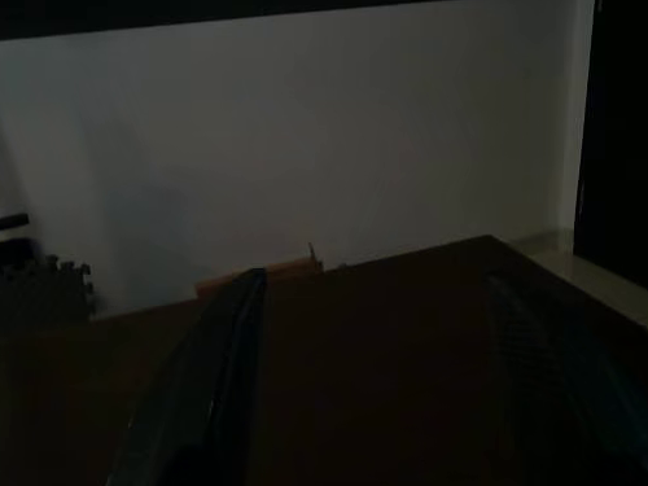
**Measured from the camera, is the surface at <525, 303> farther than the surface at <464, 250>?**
No.

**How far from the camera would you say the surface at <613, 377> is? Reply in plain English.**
The camera is 7.5 centimeters from the surface at <613, 377>.

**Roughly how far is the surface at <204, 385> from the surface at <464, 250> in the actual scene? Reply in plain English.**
About 61.1 centimeters, straight-line.

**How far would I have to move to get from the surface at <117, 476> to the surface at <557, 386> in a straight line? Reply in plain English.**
They're about 6.2 centimeters apart.

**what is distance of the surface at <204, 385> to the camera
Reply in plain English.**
Around 7.4 centimeters.

